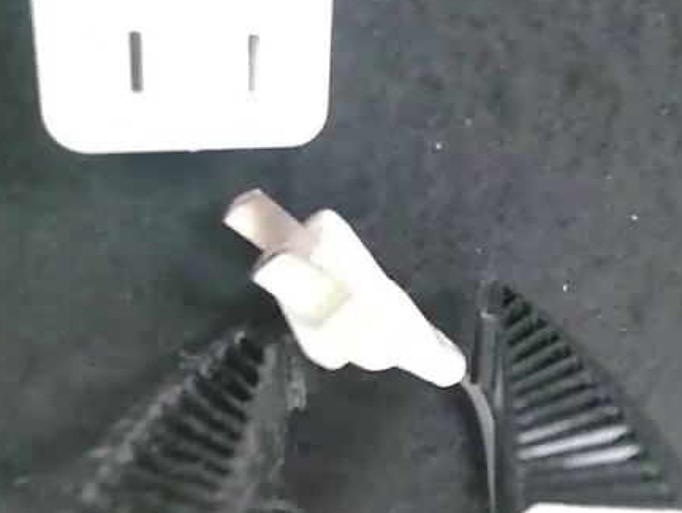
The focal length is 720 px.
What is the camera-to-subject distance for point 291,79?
0.268ft

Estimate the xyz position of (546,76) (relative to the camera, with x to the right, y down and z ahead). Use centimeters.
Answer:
(3.4, -3.0, 11.7)

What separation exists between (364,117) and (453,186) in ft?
0.070

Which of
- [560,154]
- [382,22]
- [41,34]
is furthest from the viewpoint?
[560,154]

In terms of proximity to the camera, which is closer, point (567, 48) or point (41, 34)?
point (41, 34)

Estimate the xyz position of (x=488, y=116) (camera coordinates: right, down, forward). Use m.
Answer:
(0.024, -0.023, 0.116)

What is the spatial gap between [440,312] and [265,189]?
0.043 m

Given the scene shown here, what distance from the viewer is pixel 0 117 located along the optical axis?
90 mm

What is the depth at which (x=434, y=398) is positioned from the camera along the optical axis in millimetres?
140

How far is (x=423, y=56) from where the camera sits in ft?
0.351

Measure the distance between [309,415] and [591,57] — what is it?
0.259 ft

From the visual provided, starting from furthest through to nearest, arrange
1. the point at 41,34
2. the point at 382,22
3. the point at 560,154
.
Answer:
the point at 560,154 > the point at 382,22 > the point at 41,34

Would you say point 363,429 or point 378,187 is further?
point 363,429

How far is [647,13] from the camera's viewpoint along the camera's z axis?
0.392 ft

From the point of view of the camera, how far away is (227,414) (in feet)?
0.322

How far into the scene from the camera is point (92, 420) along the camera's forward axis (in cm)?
11.3

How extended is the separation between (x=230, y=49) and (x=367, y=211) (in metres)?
0.044

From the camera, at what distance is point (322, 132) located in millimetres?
106

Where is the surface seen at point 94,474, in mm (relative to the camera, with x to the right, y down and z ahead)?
(-28, 25, 86)

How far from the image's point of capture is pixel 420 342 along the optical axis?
0.111 metres

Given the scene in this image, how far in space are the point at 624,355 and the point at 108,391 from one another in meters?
0.107

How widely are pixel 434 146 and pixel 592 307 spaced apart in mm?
56

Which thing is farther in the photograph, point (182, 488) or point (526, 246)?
point (526, 246)
